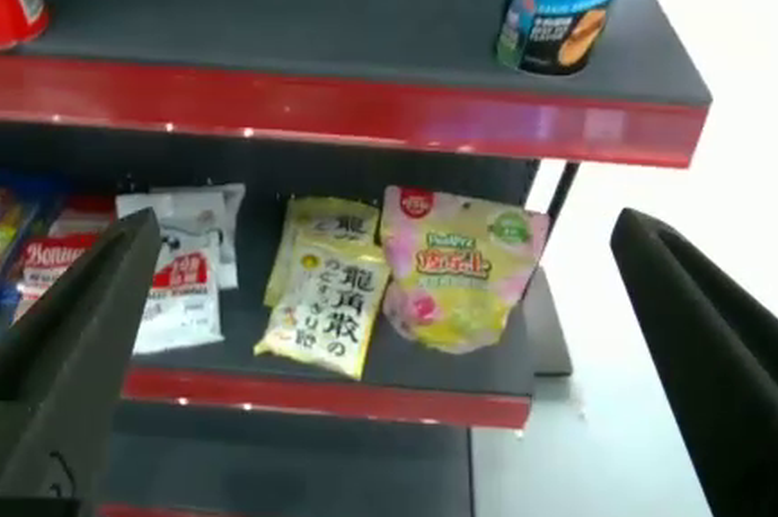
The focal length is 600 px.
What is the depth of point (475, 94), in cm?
36.9
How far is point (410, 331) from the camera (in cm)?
72.7
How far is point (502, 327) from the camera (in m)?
0.71
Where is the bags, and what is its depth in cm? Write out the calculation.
Position in the image: (333, 295)
Endpoints: (285, 290), (375, 315)
Span in pixels = √((375 − 285)² + (315 − 290)²) = 93 px
Actual span ≈ 11.7 cm
Depth = focal length × actual span / span in pixels = 600 × 11.7 / 93 = 75.5 cm
